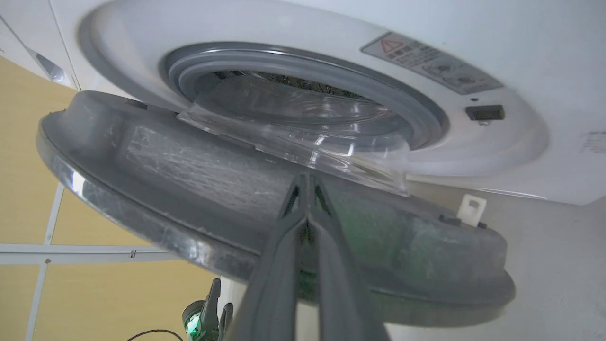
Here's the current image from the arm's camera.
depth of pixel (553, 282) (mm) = 424
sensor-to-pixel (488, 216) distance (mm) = 520
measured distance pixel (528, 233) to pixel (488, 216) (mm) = 76
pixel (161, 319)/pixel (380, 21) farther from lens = pixel (161, 319)
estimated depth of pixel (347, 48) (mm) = 137
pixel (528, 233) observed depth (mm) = 466
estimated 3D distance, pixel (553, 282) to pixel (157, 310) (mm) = 1409
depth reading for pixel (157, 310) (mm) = 1067
